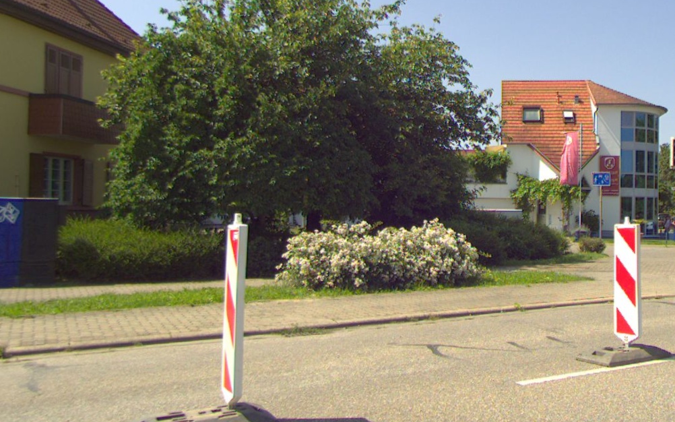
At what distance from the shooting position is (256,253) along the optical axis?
14.8m

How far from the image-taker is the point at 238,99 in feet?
50.2

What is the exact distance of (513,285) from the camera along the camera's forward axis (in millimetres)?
11196

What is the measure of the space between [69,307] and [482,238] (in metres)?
10.5

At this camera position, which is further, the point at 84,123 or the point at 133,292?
the point at 84,123

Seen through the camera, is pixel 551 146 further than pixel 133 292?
Yes

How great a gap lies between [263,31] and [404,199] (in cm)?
529

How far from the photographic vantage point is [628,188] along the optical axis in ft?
130

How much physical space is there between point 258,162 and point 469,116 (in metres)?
7.74

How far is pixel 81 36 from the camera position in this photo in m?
22.1

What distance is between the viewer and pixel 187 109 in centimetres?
1488

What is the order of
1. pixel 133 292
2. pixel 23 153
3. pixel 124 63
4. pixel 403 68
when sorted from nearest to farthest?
pixel 133 292 → pixel 124 63 → pixel 403 68 → pixel 23 153

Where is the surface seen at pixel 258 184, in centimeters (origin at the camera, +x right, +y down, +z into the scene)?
(-162, -55, 1441)

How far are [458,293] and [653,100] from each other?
35162 mm

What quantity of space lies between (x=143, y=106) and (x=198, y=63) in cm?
150

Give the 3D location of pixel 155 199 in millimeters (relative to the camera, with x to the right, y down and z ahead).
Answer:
(-3713, -241, 14546)

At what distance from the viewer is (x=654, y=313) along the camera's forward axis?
838 centimetres

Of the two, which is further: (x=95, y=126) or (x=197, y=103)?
(x=95, y=126)

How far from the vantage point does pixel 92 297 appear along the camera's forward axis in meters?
9.82

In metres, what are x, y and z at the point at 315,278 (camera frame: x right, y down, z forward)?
(-0.33, 1.10, 11.45)

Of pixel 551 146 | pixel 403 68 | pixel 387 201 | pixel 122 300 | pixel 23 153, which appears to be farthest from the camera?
pixel 551 146

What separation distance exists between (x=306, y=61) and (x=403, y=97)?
2591mm

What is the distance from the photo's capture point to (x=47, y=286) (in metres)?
11.9
